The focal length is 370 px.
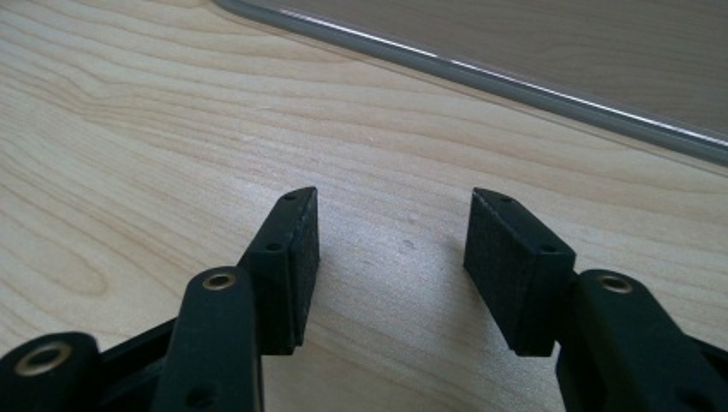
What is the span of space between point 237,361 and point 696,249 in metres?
0.132

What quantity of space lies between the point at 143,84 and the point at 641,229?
183mm

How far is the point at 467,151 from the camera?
129mm

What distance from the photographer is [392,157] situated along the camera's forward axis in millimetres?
128

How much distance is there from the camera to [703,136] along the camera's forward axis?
5.14 inches

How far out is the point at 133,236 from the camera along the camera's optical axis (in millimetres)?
113

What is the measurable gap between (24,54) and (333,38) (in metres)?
0.128

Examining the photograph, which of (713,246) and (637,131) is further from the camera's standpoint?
(637,131)

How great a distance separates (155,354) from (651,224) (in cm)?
13.7

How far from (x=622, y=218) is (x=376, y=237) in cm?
7.7

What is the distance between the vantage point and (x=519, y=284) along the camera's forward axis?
72 millimetres

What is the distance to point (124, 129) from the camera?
134 mm

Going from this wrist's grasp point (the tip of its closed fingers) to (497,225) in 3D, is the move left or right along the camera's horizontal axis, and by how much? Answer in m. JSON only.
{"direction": "right", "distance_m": 0.020}

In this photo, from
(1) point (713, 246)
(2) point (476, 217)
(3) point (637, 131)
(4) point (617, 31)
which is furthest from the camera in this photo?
(4) point (617, 31)

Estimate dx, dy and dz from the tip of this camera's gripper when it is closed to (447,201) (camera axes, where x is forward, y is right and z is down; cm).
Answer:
(0.7, 1.8, -0.8)

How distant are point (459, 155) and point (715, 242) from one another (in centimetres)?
8.1

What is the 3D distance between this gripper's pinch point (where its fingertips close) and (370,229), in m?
0.007

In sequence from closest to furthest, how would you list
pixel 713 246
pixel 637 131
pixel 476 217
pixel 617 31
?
1. pixel 476 217
2. pixel 713 246
3. pixel 637 131
4. pixel 617 31

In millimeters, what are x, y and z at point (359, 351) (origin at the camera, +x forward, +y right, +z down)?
(97, -1, 38)

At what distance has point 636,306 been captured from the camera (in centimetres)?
6.0

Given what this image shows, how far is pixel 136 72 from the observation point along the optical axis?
0.489 feet

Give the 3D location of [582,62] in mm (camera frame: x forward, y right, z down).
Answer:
(150, 89, -58)

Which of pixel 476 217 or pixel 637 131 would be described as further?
pixel 637 131

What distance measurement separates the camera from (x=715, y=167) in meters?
0.126

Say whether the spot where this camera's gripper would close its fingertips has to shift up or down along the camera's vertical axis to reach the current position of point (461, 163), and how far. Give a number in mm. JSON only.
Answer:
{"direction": "up", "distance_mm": 21}

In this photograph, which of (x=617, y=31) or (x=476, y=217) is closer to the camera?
(x=476, y=217)

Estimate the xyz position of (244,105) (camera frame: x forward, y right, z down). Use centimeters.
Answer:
(14.0, -4.5, -3.8)
